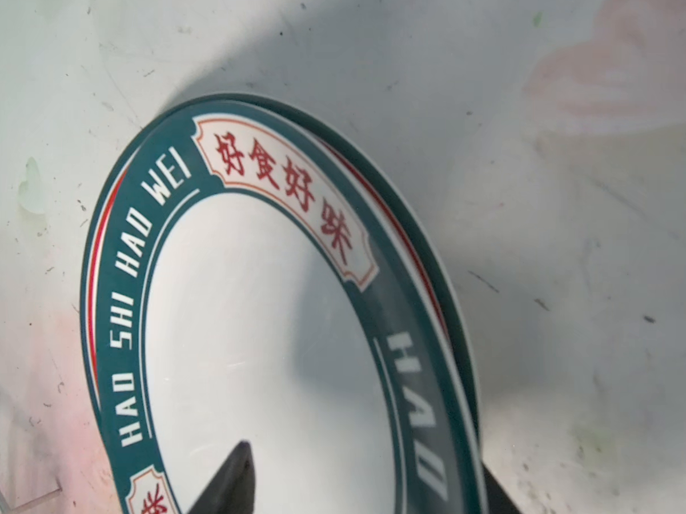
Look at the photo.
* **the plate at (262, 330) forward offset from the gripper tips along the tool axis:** 1.8 inches
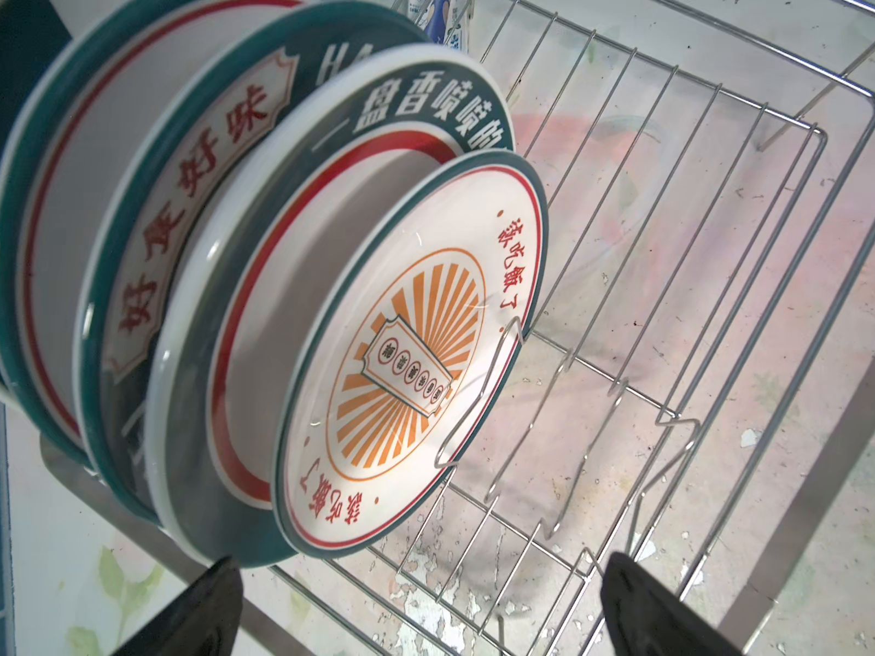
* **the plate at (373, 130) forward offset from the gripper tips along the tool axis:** 2.2 inches
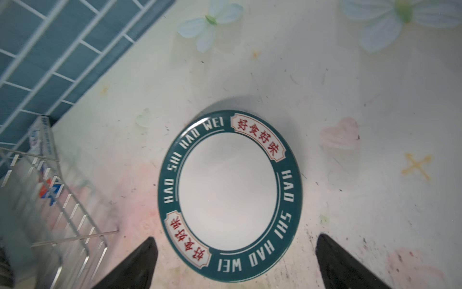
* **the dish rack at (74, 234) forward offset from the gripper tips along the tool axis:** 5.8 inches
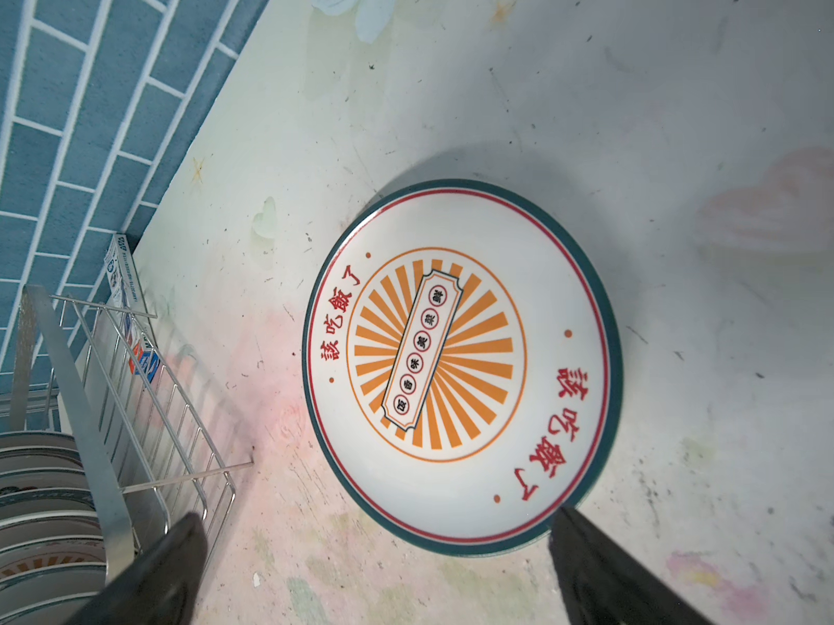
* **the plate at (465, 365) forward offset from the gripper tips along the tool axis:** 3.6 inches
